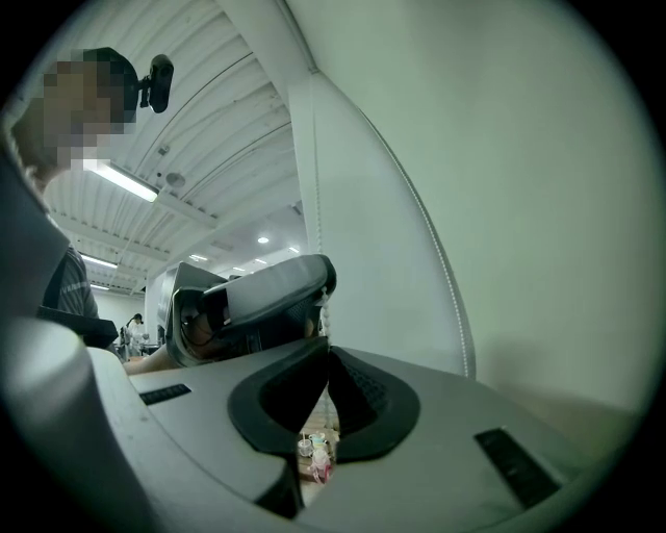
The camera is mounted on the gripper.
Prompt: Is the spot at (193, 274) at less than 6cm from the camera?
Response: No.

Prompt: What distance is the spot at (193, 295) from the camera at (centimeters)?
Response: 10.9

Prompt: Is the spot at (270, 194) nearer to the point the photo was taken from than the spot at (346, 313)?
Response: No.

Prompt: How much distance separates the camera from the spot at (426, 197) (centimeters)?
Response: 22.6

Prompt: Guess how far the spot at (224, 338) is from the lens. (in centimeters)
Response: 11.4

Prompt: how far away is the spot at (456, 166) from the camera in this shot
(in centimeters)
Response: 20.1

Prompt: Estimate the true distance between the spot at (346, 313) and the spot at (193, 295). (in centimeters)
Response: 20.5

